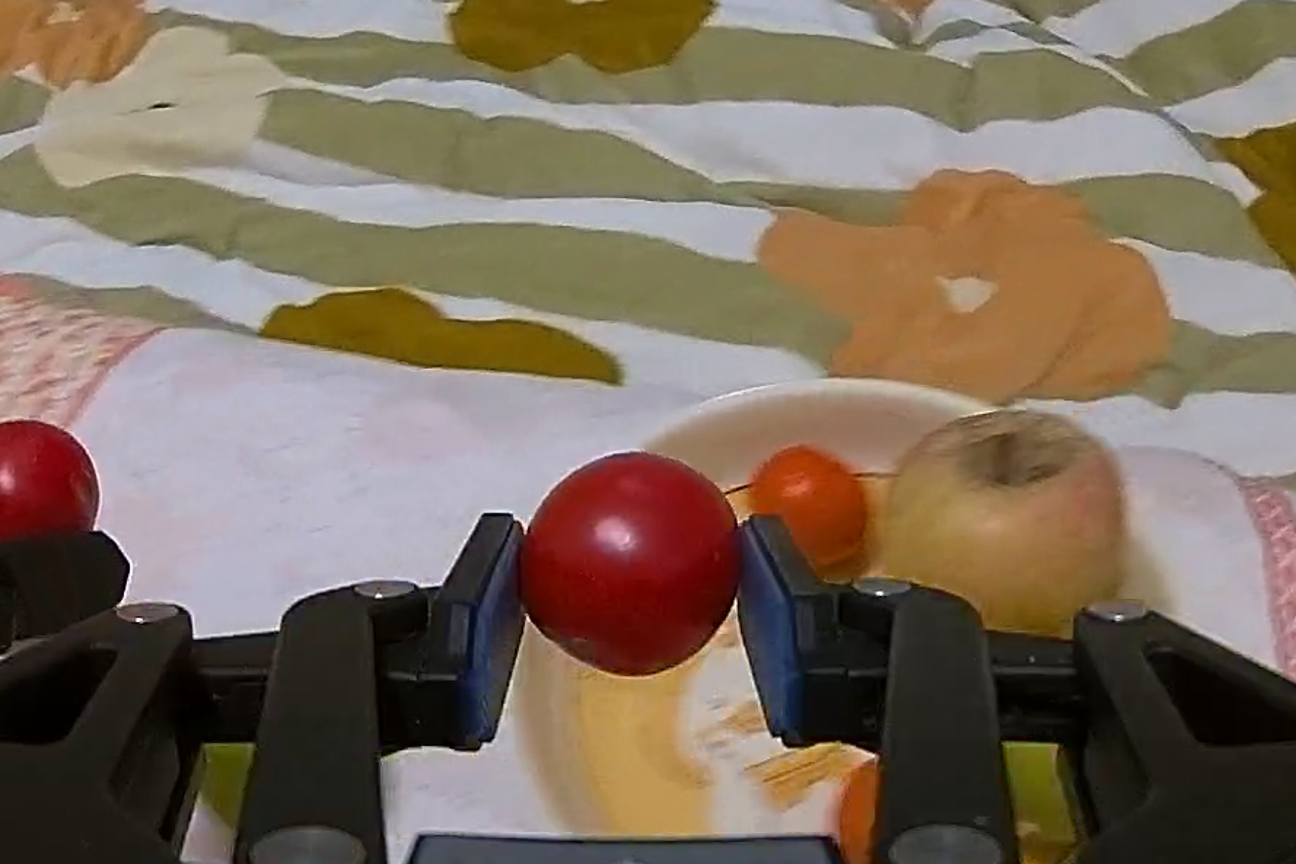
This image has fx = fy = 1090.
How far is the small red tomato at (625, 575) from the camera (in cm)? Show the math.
Actual span ~ 2.8 cm
Opposite edges: (583, 660), (681, 463)
Span in pixels = sqrt((681 - 583)**2 + (660 - 463)**2) = 220 px
Depth = focal length * actual span / span in pixels = 1090 * 2.8 / 220 = 13.9 cm
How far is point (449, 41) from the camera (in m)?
0.962
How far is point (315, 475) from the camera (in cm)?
37.2
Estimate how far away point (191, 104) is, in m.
0.910
